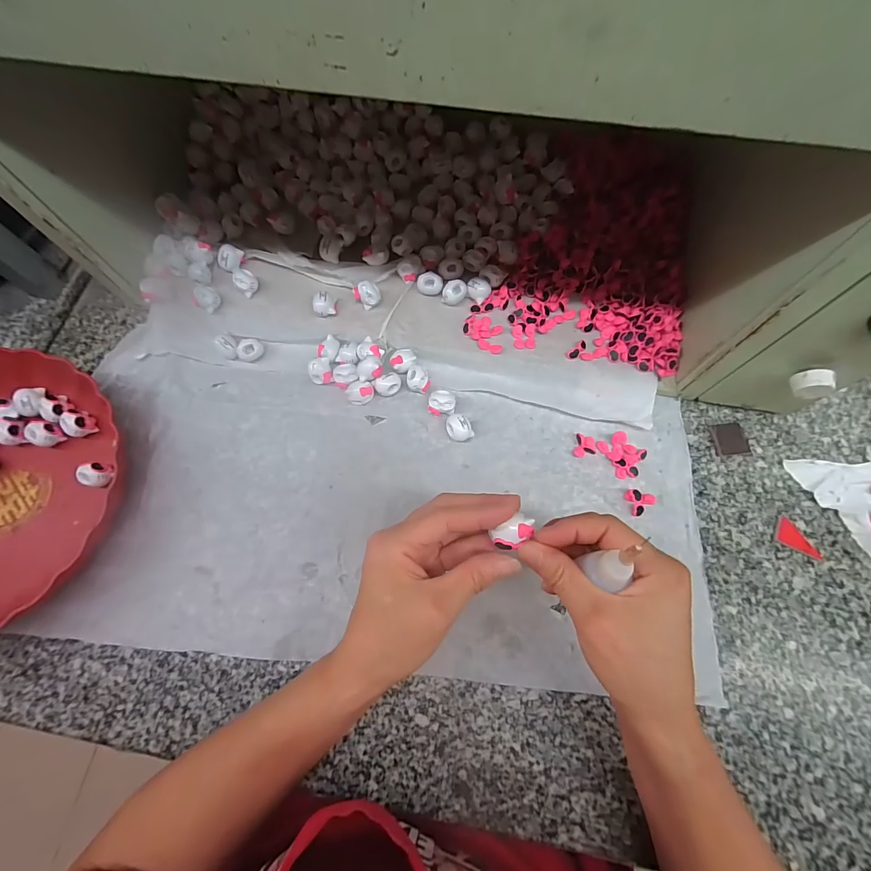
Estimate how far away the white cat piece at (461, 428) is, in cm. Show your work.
Edges: (445, 428), (472, 428)
Physical size ≈ 2.4 cm
Apparent size = 472 - 445 = 27 px
Focal length ≈ 390 px
Depth = focal length * physical size / apparent size = 390 * 2.4 / 27 = 34.7 cm
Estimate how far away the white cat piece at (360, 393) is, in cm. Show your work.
Edges: (345, 393), (374, 393)
Physical size ≈ 2.8 cm
Apparent size = 374 - 345 = 29 px
Depth = focal length * physical size / apparent size = 390 * 2.8 / 29 = 37.7 cm
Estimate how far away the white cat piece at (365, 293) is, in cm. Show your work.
Edges: (358, 283), (378, 305)
Physical size ≈ 3.0 cm
Apparent size = sqrt((378 - 358)^2 + (305 - 283)^2) = 30 px
Depth = focal length * physical size / apparent size = 390 * 3.0 / 30 = 39.0 cm
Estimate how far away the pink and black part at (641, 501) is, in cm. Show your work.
Edges: (624, 498), (656, 498)
Physical size ≈ 2.8 cm
Apparent size = 656 - 624 = 32 px
Depth = focal length * physical size / apparent size = 390 * 2.8 / 32 = 34.1 cm
